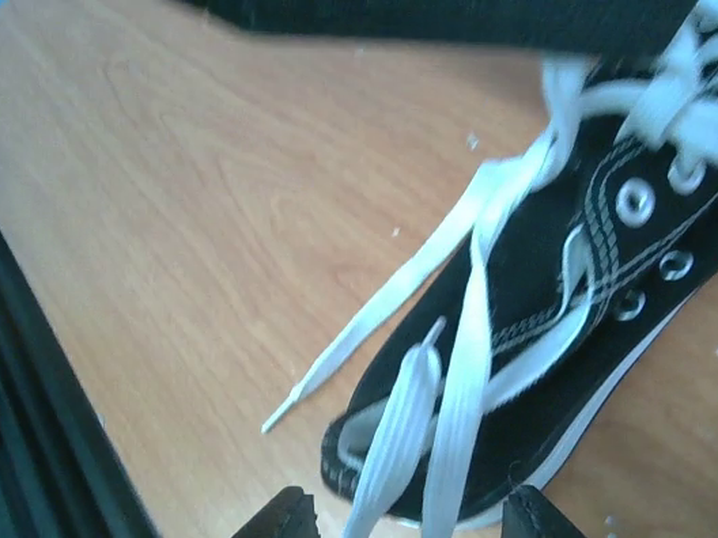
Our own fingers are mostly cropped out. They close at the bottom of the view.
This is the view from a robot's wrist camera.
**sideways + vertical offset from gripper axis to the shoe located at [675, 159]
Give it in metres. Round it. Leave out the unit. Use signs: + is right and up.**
(+0.06, +0.05)

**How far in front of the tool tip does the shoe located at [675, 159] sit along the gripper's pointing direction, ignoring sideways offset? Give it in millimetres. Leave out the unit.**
57

